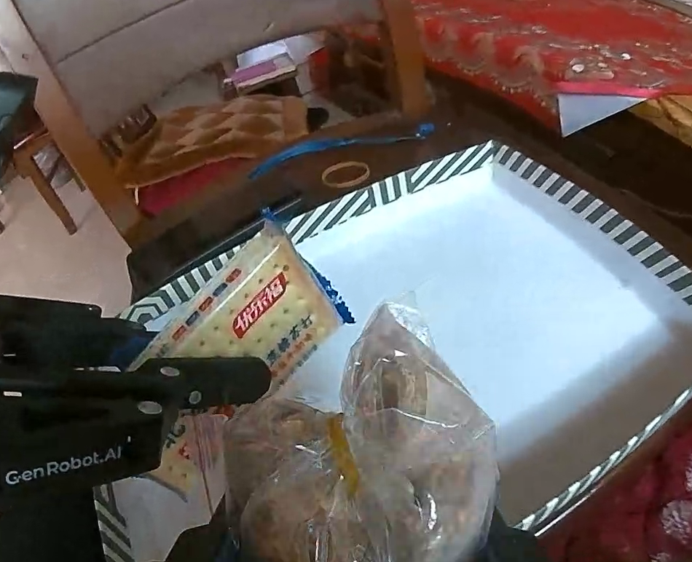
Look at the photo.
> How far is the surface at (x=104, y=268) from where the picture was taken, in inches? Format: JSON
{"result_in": 48.5}
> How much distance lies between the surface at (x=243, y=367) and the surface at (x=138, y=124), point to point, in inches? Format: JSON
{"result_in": 39.1}
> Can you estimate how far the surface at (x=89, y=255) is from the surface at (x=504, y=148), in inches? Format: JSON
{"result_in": 54.3}
